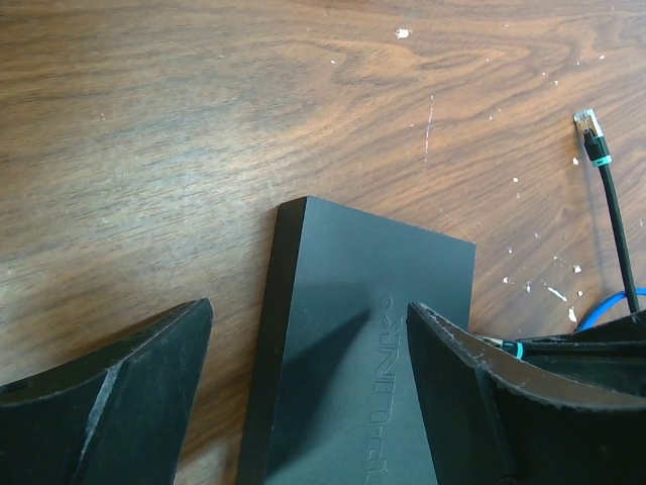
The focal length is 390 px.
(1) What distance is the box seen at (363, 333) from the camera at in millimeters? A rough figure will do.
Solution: The depth of the box seen at (363, 333) is 160 mm.
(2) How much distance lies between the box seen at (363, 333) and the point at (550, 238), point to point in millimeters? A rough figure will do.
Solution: The vector from the box seen at (363, 333) to the point at (550, 238) has a length of 192 mm.
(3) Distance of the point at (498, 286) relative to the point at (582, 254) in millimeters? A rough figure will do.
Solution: Going straight from the point at (582, 254) to the point at (498, 286) covers 109 mm.
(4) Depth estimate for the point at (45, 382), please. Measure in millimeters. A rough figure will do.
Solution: In this image, the depth of the point at (45, 382) is roughly 75 mm.
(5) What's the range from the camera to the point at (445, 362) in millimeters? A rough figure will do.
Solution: The image puts the point at (445, 362) at a depth of 101 mm.
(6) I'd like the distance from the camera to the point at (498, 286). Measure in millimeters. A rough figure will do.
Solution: The point at (498, 286) lies at roughly 246 mm from the camera.
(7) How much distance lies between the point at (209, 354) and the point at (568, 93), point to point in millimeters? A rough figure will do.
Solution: Going straight from the point at (209, 354) to the point at (568, 93) covers 319 mm.
